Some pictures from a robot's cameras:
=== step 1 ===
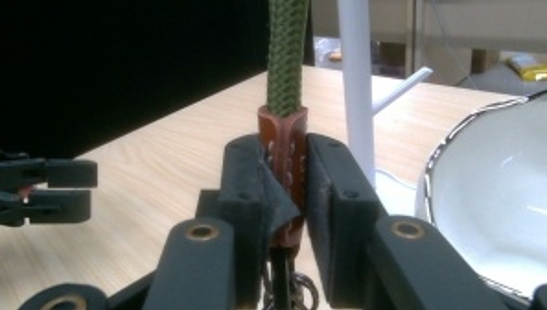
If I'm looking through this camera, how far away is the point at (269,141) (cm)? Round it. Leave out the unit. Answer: 9
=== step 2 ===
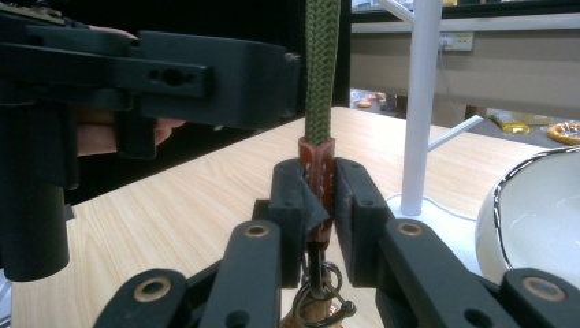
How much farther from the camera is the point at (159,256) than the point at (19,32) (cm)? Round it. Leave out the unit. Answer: 22
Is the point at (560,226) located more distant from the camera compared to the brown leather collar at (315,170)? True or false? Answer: true
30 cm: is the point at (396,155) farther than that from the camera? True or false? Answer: true
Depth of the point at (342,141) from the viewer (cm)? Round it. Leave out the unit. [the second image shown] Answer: 50
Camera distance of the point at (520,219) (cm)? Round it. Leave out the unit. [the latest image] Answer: 20
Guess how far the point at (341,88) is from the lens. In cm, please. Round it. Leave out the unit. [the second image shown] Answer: 142
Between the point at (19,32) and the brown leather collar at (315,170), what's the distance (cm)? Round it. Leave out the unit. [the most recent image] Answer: 9
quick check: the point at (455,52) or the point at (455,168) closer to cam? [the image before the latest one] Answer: point at (455,168)
